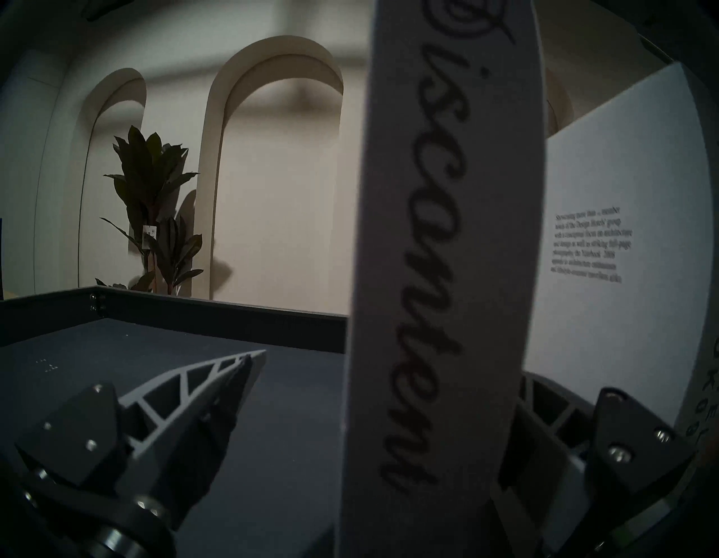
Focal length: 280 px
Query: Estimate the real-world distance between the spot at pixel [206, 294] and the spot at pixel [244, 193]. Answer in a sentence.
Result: The direct distance between the spot at pixel [206, 294] and the spot at pixel [244, 193] works out to 0.68 m.
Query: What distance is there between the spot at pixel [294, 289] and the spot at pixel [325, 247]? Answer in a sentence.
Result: In the real scene, the spot at pixel [294, 289] and the spot at pixel [325, 247] are separated by 0.32 m, point to point.
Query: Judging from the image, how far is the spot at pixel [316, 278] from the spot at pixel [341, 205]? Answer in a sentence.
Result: Taking depth into account, the spot at pixel [316, 278] and the spot at pixel [341, 205] are 0.47 m apart.
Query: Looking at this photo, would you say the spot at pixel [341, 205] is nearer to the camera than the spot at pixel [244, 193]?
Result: yes
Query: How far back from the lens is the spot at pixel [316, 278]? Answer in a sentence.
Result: Along the camera's viewing axis, the spot at pixel [316, 278] is 1.64 m out.
